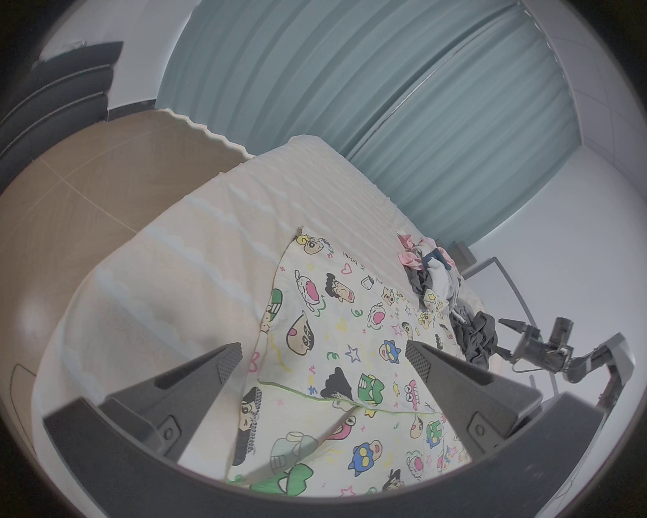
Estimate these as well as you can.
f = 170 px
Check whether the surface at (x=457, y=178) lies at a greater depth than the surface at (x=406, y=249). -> yes
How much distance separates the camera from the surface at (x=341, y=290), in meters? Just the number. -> 0.278
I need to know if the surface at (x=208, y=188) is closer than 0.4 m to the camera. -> yes
